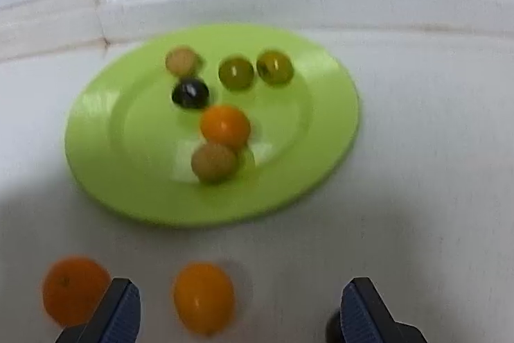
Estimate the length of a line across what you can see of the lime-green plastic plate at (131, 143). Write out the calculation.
Actual size ≈ 21.2 cm
Edge pixels: (68, 161), (355, 89)
Size in pixels = √((355 − 68)² + (161 − 89)²) = 296 px
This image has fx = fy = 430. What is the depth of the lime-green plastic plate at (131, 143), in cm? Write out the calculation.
Distance from the camera = focal length × actual size / size in pixels = 430 × 21.2 / 296 = 30.8 cm
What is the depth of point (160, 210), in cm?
24.8
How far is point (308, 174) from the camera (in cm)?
25.5
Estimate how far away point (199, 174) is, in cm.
26.4
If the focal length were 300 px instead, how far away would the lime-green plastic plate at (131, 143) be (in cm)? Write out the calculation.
Distance from the camera = focal length × actual size / size in pixels = 300 × 21.2 / 296 = 21.5 cm
